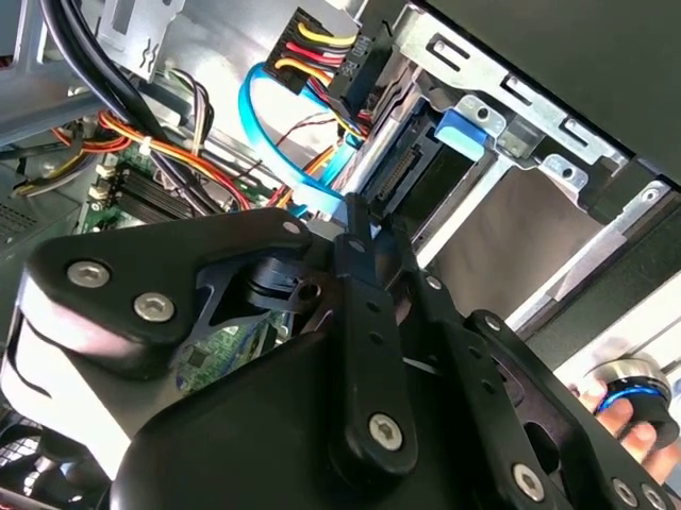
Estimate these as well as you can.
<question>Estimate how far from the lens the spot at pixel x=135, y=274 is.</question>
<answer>0.075 metres</answer>
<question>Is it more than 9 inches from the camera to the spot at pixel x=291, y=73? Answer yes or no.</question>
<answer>no</answer>
